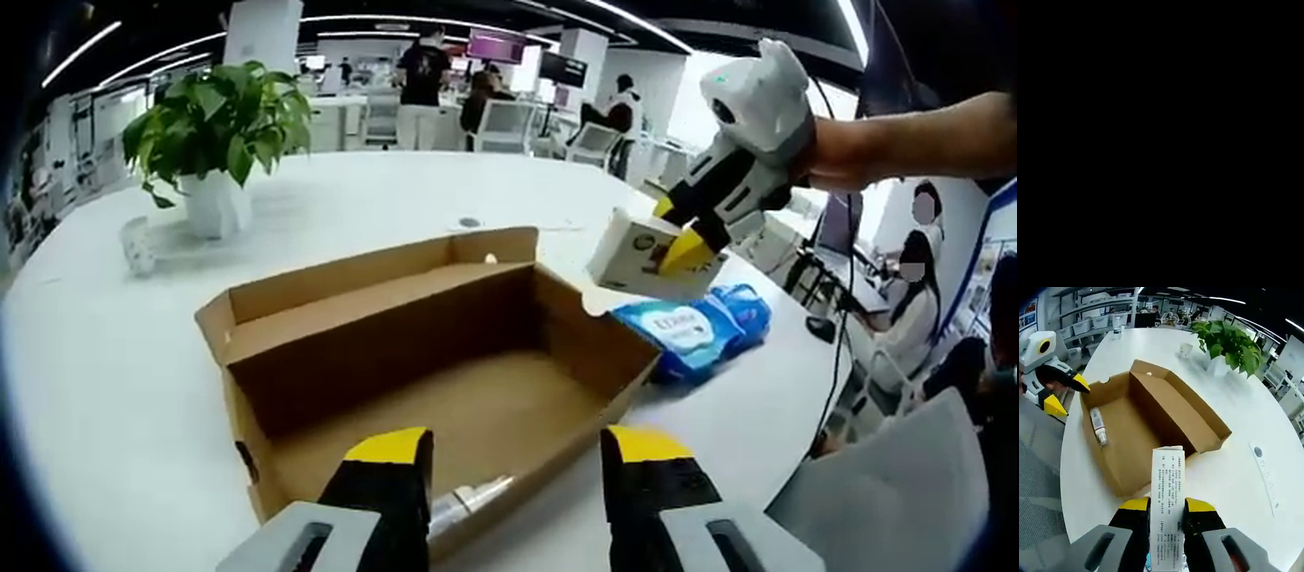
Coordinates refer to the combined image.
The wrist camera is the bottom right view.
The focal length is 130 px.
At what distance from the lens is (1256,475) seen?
0.284 meters

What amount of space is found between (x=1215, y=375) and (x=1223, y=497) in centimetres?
56.5

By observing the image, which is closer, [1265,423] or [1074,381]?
[1074,381]

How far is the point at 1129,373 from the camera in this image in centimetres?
32.5

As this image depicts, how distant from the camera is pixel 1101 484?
232mm

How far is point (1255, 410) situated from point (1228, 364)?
9.74 inches

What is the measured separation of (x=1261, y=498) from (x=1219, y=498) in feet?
0.551

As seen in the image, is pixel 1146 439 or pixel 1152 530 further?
pixel 1146 439

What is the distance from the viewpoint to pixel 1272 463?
0.314 m

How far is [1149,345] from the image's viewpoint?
0.705 m

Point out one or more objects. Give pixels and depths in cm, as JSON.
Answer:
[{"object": "white carton", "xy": [1167, 495], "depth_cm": 8.7}]

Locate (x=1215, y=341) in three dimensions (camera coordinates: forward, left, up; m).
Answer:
(0.403, -0.220, 0.384)

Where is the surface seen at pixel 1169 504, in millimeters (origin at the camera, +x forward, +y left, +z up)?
(84, -5, -57)

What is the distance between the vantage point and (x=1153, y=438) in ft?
1.016

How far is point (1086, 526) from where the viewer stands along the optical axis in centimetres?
17.1

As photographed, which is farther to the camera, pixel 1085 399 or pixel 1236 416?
pixel 1236 416

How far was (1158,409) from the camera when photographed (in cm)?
27.2

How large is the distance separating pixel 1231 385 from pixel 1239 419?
24.3 cm
